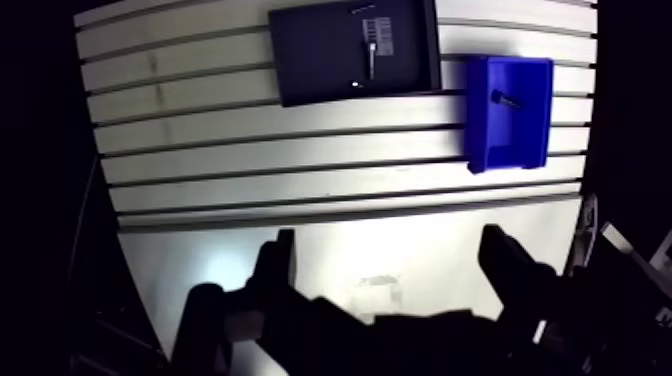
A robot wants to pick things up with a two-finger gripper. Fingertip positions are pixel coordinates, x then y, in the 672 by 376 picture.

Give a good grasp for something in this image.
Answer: [[496, 80], [496, 113]]

